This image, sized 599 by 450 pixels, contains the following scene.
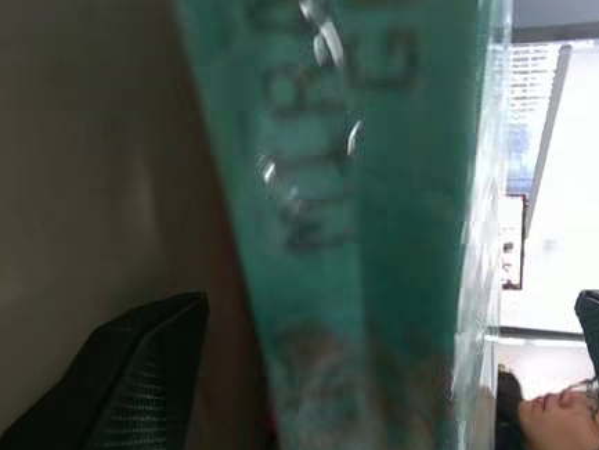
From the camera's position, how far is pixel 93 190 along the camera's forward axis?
85 millimetres

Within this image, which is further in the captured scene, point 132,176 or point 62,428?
point 132,176

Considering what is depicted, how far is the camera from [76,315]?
0.262ft

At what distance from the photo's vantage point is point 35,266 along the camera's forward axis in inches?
2.94

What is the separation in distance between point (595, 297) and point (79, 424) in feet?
0.285

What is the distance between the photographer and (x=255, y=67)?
0.221ft

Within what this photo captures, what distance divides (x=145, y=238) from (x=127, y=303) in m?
0.012

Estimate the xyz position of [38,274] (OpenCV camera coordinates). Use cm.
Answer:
(-3.5, 0.7, 7.5)

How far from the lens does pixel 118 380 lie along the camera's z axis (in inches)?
2.67

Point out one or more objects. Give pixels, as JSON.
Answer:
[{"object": "book", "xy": [357, 254]}]

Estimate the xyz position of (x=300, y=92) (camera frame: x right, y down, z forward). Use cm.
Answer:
(0.0, -1.6, 6.6)

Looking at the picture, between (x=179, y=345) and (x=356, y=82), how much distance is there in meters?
0.048

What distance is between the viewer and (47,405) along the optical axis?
69 mm

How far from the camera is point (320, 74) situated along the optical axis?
66mm

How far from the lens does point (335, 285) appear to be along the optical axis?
0.233 feet

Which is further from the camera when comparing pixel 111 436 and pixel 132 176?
pixel 132 176
